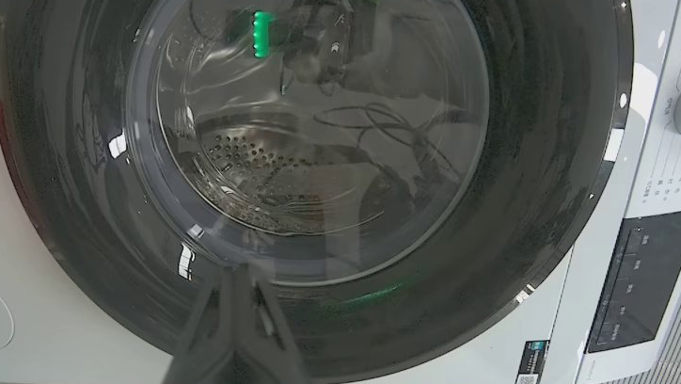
Compared with the perforated steel drum at (258, 180), is the spot at pixel (537, 316) closer to the camera? True or false?
false

For this image, determine the depth of the spot at pixel (595, 133).
roughly 32.7 cm

Estimate the distance between the camera and the spot at pixel (345, 76).
roughly 36.0 cm

